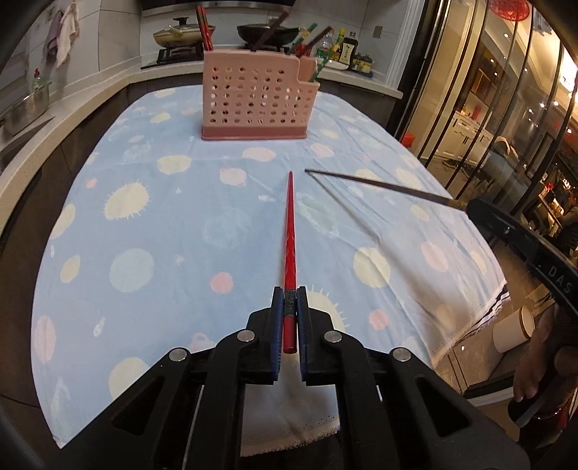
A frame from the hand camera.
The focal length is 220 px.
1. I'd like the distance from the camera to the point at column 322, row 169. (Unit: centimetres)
The camera is 31.0 centimetres from the point at column 322, row 169.
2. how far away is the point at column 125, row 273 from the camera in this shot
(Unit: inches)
Approximately 6.2 inches.
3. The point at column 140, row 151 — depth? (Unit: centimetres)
Somewhere near 27.2 centimetres.
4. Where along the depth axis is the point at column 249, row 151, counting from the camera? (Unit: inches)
Close to 12.1 inches.
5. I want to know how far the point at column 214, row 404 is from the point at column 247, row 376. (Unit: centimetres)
Around 2.0 centimetres.
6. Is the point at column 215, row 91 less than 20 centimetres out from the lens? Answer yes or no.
no
